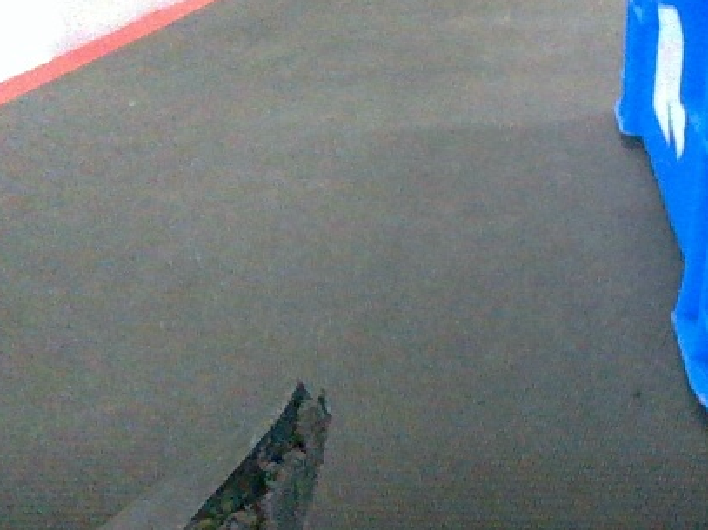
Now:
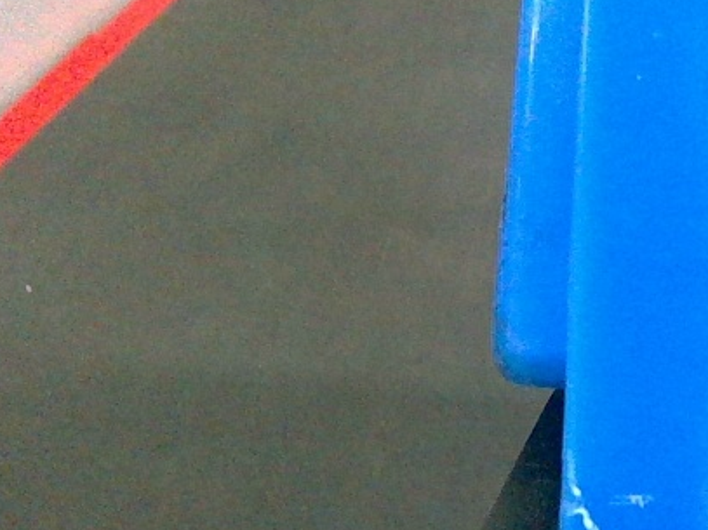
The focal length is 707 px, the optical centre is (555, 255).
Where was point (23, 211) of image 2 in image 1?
[123, 74]
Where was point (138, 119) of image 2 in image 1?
[210, 38]
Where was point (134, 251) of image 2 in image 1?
[223, 87]
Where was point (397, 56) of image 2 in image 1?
[423, 13]
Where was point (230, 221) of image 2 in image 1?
[301, 75]
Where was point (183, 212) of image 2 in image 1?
[260, 72]
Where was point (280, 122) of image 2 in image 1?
[332, 38]
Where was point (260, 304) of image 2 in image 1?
[336, 104]
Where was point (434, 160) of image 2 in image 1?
[466, 52]
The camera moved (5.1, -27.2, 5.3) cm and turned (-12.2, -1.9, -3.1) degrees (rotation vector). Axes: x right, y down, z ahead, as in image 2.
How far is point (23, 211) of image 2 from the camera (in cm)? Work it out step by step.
Same point in image 1: (123, 74)
Lens distortion: small
Corrected for the turn = (123, 74) rotated by (12.2, 1.9, 3.1) degrees = (135, -118)
Shift in y = -118 - 211 = -329 px
Pixels from centre = -118 - 255 = -373 px
Depth = (focal length × move down - pixels from centre × move ahead) / shift = (707 × (-27.2) - (-373) × 5.3) / (-329) = (-19230.4 - (-1976.9)) / (-329) = -17253.5 / (-329) = 52.4 cm
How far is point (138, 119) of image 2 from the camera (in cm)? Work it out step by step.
Same point in image 1: (210, 38)
Lens distortion: small
Corrected for the turn = (210, 38) rotated by (12.2, 1.9, 3.1) degrees = (224, -156)
Shift in y = -156 - 119 = -275 px
Pixels from centre = -156 - 255 = -411 px
Depth = (focal length × move down - pixels from centre × move ahead) / shift = (707 × (-27.2) - (-411) × 5.3) / (-275) = (-19230.4 - (-2178.3)) / (-275) = -17052.1 / (-275) = 62.0 cm
